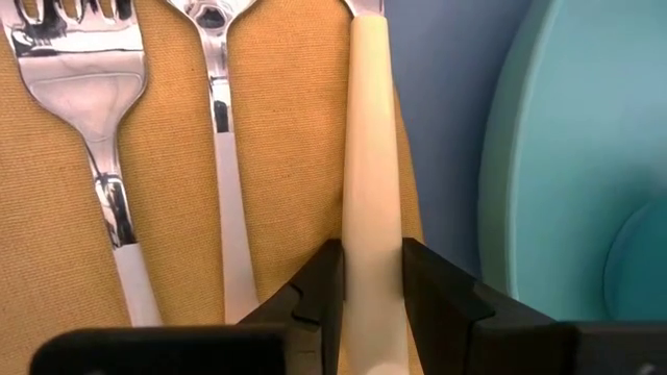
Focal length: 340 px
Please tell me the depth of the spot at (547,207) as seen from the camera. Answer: approx. 5.4 inches
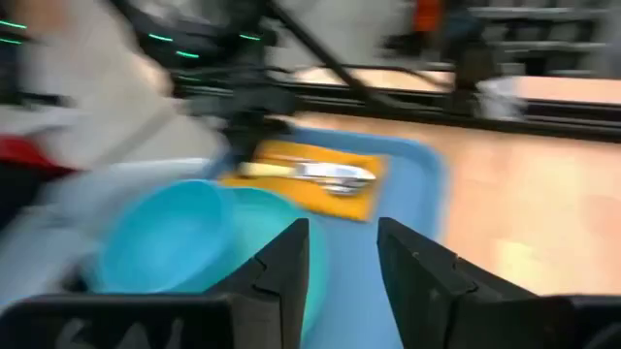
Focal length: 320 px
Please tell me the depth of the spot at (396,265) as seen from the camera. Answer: approx. 3.4 inches
